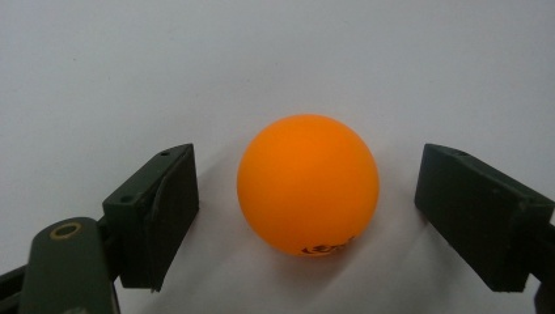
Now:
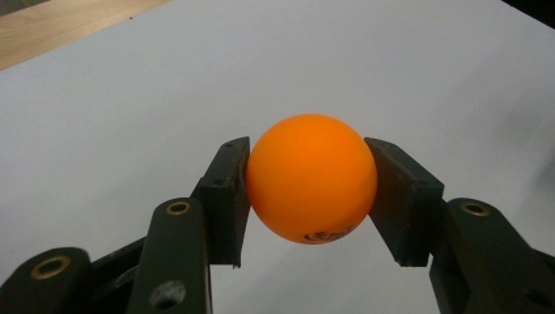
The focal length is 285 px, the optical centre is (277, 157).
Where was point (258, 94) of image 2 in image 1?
[266, 17]
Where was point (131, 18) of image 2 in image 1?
out of view
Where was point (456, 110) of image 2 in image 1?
out of view
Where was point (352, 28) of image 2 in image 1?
out of view
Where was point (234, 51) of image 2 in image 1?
out of view
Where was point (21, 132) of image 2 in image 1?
out of view
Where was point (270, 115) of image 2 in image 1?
[288, 48]
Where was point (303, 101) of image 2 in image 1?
[347, 22]
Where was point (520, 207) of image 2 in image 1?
out of view
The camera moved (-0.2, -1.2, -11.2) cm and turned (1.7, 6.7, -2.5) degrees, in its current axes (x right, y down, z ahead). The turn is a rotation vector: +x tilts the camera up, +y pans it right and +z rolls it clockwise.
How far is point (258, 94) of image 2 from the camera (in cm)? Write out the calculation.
Same point in image 1: (266, 17)
Lens distortion: small
With the camera's turn undone = (266, 17) rotated by (-1.7, -6.7, 2.5) degrees = (239, 25)
Disparity in y = 25 - 94 = -69 px
Pixels from centre = 25 - 157 = -132 px
Depth = (focal length * move down - pixels from centre * move ahead) / disparity = (285 * (-1.2) - (-132) * (-11.2)) / (-69) = (-342 - 1478.4) / (-69) = -1820.4 / (-69) = 26.4 cm
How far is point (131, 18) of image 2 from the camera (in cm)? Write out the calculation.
Same point in image 1: out of view, so can't triangulate
Depth ≈ 29.0 cm
